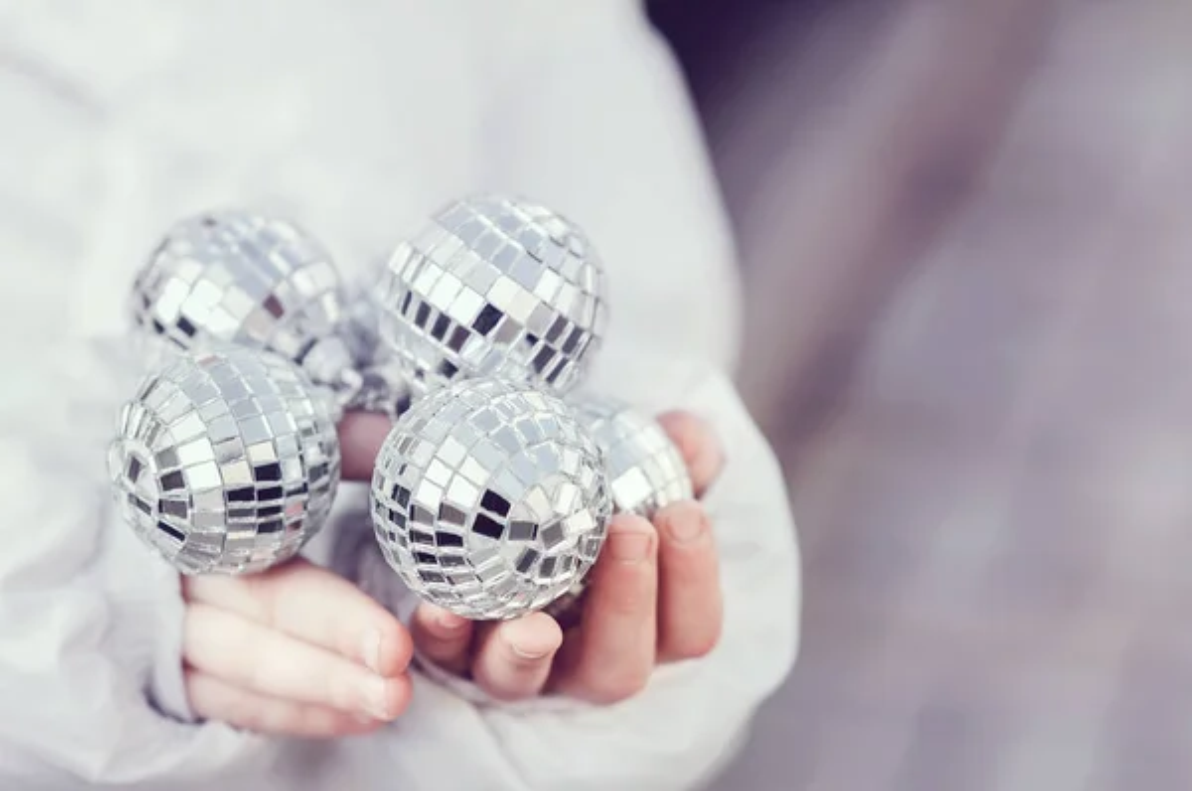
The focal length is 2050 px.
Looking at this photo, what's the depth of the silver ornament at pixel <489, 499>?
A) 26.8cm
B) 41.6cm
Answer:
B
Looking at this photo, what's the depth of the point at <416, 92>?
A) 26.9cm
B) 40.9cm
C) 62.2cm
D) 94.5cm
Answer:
C
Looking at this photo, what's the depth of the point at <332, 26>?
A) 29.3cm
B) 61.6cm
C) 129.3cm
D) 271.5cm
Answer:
B
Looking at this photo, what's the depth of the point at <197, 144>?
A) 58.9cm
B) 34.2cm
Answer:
A
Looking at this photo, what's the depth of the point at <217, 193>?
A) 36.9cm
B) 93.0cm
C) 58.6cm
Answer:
C
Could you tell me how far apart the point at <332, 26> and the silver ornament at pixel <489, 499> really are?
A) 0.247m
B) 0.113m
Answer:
A
